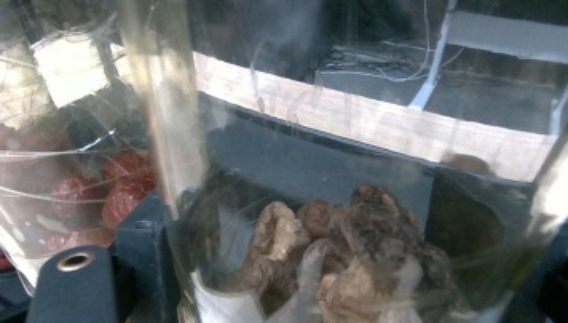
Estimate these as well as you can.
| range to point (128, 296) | 6.6cm |
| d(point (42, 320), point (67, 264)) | 1.4cm |
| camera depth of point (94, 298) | 5.4cm |
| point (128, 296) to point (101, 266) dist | 0.9cm |
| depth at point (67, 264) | 6.2cm |
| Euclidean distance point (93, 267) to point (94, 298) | 0.8cm |
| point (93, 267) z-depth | 6.1cm |
